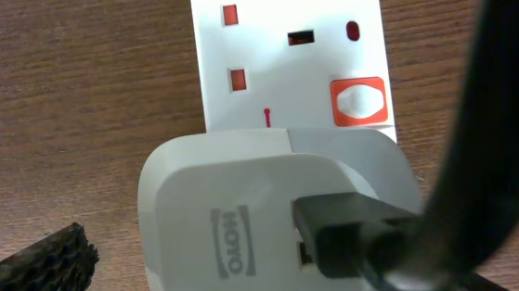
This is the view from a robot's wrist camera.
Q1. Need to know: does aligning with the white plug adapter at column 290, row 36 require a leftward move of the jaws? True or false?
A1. false

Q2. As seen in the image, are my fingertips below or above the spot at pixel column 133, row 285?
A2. above

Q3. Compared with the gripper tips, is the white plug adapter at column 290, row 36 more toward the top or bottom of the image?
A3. top

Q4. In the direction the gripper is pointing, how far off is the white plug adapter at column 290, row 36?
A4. 4.1 centimeters

